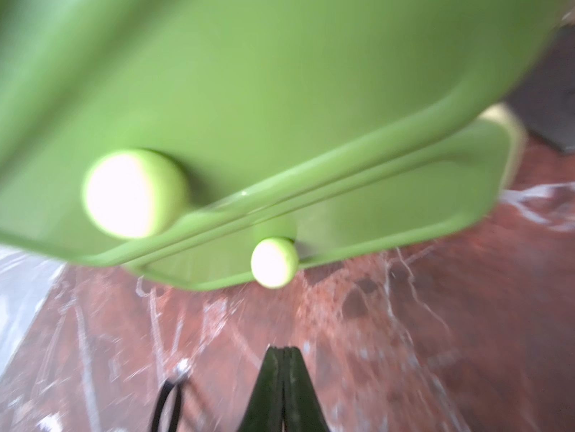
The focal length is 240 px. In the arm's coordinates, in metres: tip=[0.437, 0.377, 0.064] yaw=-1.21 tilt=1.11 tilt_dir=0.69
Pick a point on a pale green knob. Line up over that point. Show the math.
Pale green knob: pixel (274, 257)
Spot straight below the gripper: (333, 362)
Offset right in the picture ~ -0.005 m
Offset up in the picture ~ 0.039 m
Picture right, in the arm's axes = (cos(yaw), sin(yaw)) = (cos(-1.21), sin(-1.21)) = (0.353, -0.936)
Picture up, in the arm's axes = (-sin(yaw), cos(yaw)) = (0.936, 0.353)
Move = offset right * picture right + offset up * picture up = -0.005 * (0.353, -0.936) + 0.039 * (0.936, 0.353) = (0.035, 0.018) m
Target = tip + move = (0.437, 0.377) + (0.035, 0.018) = (0.472, 0.395) m
Length of the move = sqrt(0.035**2 + 0.018**2) = 0.039 m
Lined up before the move (within 0.02 m)? 0.039 >= 0.02, so no
